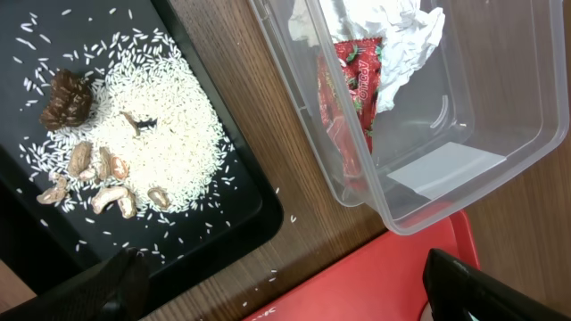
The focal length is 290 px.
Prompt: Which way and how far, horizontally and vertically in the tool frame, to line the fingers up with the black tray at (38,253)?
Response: 7.7 inches left and 3.6 inches down

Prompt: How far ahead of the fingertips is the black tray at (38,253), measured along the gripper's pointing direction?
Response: 3.9 inches

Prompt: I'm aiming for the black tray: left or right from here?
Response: left

